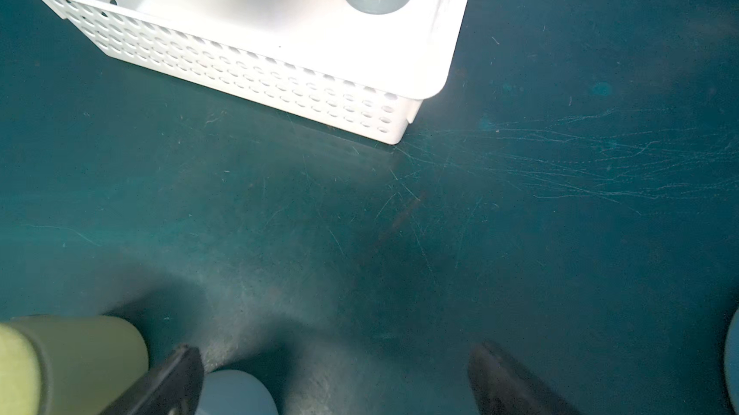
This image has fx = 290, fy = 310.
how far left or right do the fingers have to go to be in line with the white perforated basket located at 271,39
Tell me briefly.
Maybe 6.4 cm to the left.
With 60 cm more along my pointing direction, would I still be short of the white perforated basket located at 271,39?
No.
